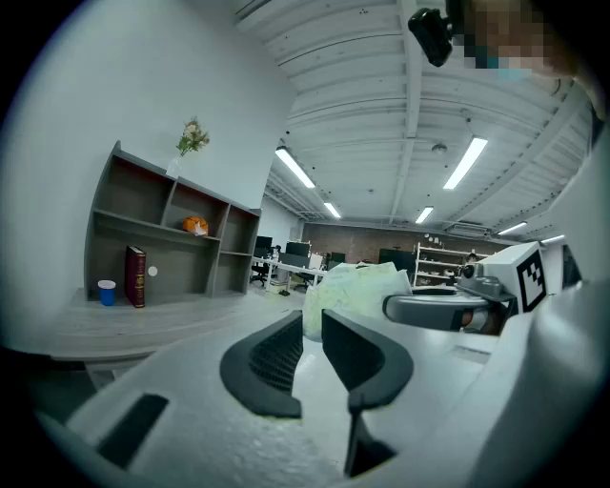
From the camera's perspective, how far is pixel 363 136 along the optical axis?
5.973 ft

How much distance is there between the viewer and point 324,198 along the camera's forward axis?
418.5cm

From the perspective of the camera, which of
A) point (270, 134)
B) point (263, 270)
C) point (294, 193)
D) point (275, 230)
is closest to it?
point (270, 134)

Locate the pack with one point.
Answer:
[358, 285]

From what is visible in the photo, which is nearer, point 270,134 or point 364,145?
point 270,134

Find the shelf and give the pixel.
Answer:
(161,238)

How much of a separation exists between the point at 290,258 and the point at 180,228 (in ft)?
8.512

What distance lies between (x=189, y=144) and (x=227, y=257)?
28.19 inches

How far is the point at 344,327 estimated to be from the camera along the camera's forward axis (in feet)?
0.269

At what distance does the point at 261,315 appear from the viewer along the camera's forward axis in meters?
0.690

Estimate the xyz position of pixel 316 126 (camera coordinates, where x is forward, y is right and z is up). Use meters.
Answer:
(1.792, 0.140, 1.741)

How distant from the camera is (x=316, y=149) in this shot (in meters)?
2.301

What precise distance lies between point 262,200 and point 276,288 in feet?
9.024

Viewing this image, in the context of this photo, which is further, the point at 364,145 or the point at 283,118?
the point at 364,145

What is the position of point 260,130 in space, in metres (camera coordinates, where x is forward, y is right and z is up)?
(0.989, -0.391, 0.946)

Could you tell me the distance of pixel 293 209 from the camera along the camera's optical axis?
493.4 cm

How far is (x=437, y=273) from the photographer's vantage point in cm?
377.2

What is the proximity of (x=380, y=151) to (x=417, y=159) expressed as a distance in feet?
2.222

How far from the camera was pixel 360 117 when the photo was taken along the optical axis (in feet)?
4.899
